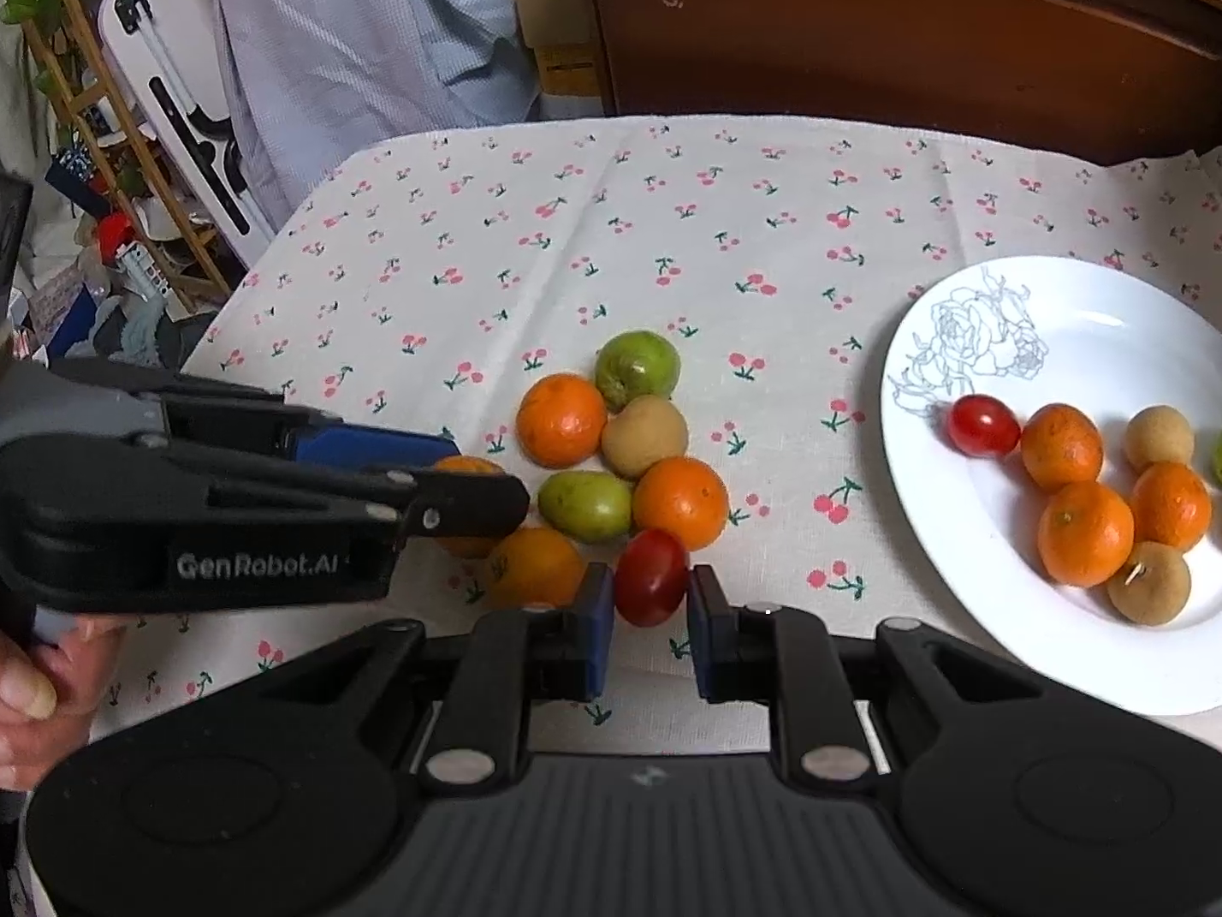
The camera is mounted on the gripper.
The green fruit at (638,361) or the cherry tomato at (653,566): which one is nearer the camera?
the cherry tomato
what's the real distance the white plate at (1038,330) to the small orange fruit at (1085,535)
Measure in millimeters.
around 115 mm
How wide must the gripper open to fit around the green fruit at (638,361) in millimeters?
around 31 mm
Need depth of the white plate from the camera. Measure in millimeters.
around 234 mm
